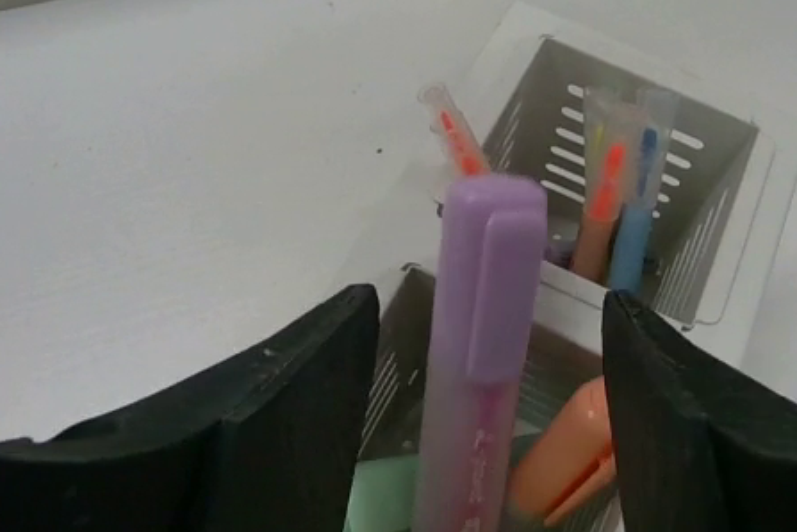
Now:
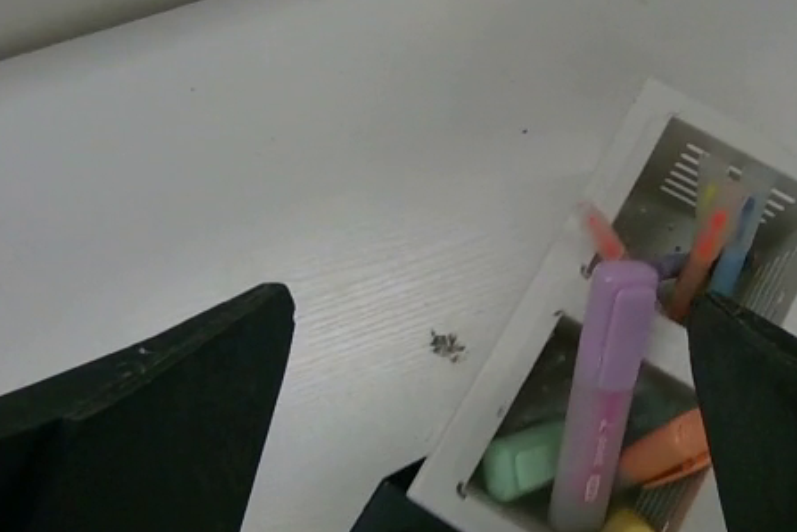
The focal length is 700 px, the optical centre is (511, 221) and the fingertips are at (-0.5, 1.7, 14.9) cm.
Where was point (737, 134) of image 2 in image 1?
[625, 57]
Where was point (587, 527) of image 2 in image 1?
out of view
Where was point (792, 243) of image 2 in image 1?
[703, 215]
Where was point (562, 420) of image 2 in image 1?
[415, 444]
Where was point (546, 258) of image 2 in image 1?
[389, 201]
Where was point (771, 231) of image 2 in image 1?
[675, 214]
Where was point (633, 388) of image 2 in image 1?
[521, 375]
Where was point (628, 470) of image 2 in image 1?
[520, 503]
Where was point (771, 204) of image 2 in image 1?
[673, 161]
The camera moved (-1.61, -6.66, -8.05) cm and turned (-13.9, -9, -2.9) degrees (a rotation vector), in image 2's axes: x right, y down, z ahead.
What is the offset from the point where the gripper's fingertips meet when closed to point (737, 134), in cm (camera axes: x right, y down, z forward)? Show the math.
Same point in image 1: (625, 57)
Lens distortion: small
With the camera's turn undone = (625, 57) rotated by (13.9, 9, 2.9) degrees = (773, -139)
Parallax in y = -139 − 134 = -273 px
Pixels from centre = -139 − 221 = -360 px
Depth = (focal length × move down − pixels from centre × move ahead) ÷ parallax = (700 × (-6.66) − (-360) × (-8.05)) ÷ (-273) = (-4662 − 2898) ÷ (-273) = -7560 ÷ (-273) = 27.7 cm
Right of the camera = (x − centre x) × depth ÷ focal length = (737 − 511) × 27.7 ÷ 700 = 8.9 cm
Down from the camera = (y − centre y) × depth ÷ focal length = (134 − 221) × 27.7 ÷ 700 = -3.4 cm
From the fingertips = (right, down, depth) − fingertips = (8.9, -3.4, 27.7) − (-0.5, 1.7, 14.9) = (9.4, -5.1, 12.8) cm
Between the fingers? no
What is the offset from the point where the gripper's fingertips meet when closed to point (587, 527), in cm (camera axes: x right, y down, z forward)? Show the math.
Same point in image 1: out of view, so can't triangulate
Depth ≈ 25.4 cm
Right of the camera = (x − centre x) × depth ÷ focal length = (587 − 511) × 25.4 ÷ 700 = 2.8 cm
Down from the camera = (y − centre y) × depth ÷ focal length = (527 − 221) × 25.4 ÷ 700 = 11.1 cm
From the fingertips = (right, down, depth) − fingertips = (2.8, 11.1, 25.4) − (-0.5, 1.7, 14.9) = (3.3, 9.4, 10.5) cm
Between the fingers? no
